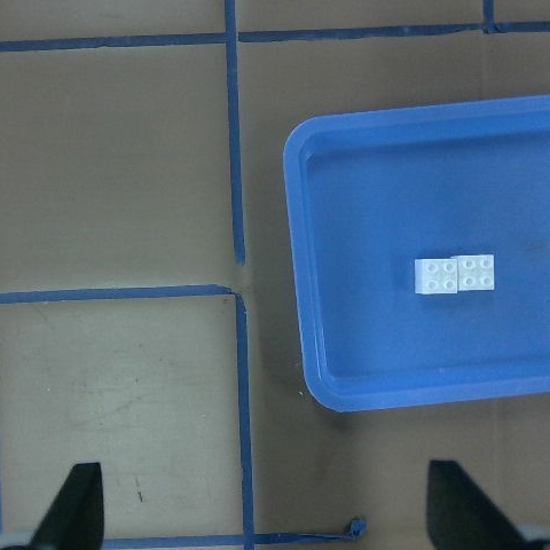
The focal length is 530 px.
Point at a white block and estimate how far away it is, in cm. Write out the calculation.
Location: (435, 275)
Endpoints: (415, 276), (456, 276)
Apparent span = 456 − 415 = 41 px
Actual span ≈ 3.6 cm
Depth = focal length × actual span / apparent span = 530 × 3.6 / 41 = 46.5 cm
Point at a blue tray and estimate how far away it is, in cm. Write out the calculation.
Location: (392, 188)
Endpoints: (434, 107), (462, 399)
Apparent span = √((462 − 434)² + (399 − 107)²) = 293 px
Actual span ≈ 26.2 cm
Depth = focal length × actual span / apparent span = 530 × 26.2 / 293 = 47.4 cm
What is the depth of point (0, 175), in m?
0.51
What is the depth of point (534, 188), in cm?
50.5
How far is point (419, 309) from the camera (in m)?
0.51
